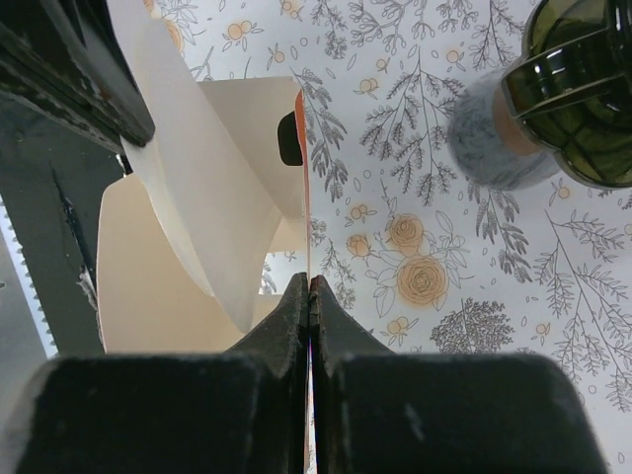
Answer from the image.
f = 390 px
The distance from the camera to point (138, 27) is 120 millimetres.
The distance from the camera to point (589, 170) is 166 millimetres.
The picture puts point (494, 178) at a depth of 292 millimetres.
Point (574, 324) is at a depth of 300 millimetres.
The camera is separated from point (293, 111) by 188 millimetres.
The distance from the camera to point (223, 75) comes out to 314 millimetres.
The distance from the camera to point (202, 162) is 147 millimetres.
